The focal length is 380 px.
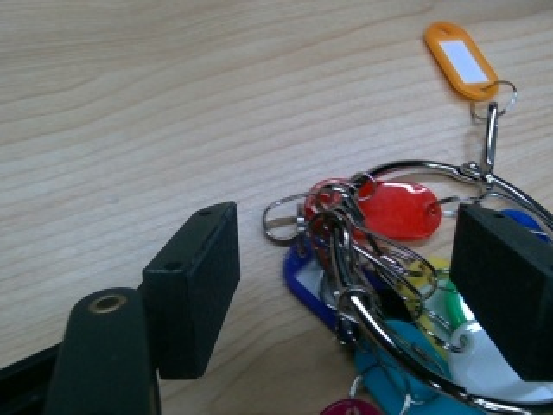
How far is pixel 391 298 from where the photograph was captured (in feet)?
0.382

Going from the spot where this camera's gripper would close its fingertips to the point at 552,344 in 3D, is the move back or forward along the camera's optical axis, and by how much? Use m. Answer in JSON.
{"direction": "back", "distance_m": 0.050}

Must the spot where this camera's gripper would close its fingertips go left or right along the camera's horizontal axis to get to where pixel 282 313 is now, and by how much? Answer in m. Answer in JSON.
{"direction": "left", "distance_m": 0.018}

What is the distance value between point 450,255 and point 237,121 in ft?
0.305

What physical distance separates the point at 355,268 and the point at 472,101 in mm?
96

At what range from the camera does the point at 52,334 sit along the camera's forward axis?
11.6cm

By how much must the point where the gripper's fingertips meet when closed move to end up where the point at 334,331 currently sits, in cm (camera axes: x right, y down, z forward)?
(-0.2, 3.1, 0.3)

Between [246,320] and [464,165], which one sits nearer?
[246,320]

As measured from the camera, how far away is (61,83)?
0.503 feet

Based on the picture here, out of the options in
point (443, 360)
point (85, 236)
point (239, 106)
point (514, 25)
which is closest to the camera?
point (443, 360)

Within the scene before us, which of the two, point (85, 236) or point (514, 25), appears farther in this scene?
point (514, 25)

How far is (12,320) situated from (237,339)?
0.066 metres

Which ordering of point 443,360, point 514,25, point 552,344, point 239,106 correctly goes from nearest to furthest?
point 552,344 → point 443,360 → point 239,106 → point 514,25

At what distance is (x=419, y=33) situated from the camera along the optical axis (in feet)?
0.558

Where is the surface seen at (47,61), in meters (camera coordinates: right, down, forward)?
(-0.091, -0.058, 0.158)

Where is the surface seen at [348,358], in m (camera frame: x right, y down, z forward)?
(0.022, 0.046, 0.113)

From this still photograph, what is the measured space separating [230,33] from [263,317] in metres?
0.122

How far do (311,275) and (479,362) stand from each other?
0.054m

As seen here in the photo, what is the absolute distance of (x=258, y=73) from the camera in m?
0.158

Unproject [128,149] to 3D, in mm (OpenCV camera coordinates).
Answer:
(-53, -21, 142)

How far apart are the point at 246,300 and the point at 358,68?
0.108 meters

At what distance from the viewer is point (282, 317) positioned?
0.387 feet

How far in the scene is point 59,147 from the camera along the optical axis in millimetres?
142

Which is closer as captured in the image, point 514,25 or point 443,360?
point 443,360

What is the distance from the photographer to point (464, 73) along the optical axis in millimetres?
158

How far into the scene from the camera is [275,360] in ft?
0.370

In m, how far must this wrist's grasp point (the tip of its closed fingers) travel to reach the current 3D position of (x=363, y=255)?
0.013
